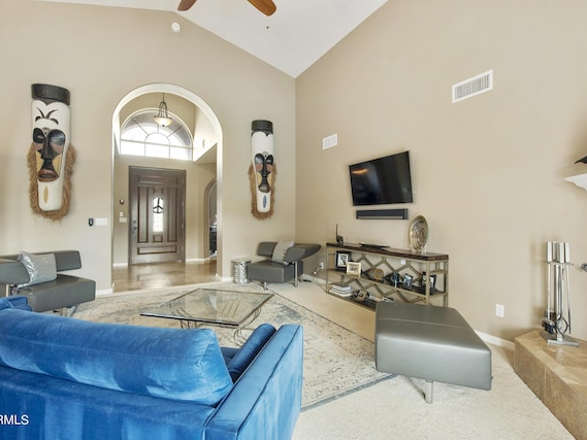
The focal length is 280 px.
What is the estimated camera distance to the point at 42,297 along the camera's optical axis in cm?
281

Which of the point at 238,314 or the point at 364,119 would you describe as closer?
the point at 238,314

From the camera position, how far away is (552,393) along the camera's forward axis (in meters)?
1.76

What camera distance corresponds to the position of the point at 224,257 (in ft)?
16.5

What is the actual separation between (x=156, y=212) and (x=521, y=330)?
23.9ft

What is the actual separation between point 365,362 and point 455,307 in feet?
4.52

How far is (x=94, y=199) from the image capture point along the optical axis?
406 cm

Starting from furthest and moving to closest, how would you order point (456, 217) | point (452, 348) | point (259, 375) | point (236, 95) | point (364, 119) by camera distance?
point (236, 95)
point (364, 119)
point (456, 217)
point (452, 348)
point (259, 375)

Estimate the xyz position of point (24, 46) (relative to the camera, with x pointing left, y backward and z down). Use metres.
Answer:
(3.71, -3.69, -2.38)

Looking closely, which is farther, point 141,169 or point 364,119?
point 141,169

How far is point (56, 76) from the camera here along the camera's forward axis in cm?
384

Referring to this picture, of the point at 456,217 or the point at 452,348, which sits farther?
the point at 456,217

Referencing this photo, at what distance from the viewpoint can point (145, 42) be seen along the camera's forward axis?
14.5ft

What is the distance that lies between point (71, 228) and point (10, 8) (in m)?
3.07

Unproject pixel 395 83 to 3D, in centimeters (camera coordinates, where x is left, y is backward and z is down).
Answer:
(-134, -371, -180)

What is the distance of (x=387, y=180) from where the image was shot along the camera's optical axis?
3755 millimetres

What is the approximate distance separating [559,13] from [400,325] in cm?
281

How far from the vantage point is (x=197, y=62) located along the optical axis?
4844 millimetres

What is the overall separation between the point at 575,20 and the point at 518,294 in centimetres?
226

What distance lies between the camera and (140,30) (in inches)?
173

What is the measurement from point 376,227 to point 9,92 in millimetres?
5328

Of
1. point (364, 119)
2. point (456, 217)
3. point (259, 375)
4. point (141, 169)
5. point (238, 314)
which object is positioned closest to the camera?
point (259, 375)

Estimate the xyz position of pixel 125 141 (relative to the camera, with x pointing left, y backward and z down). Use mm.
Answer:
(4126, -6651, -1918)
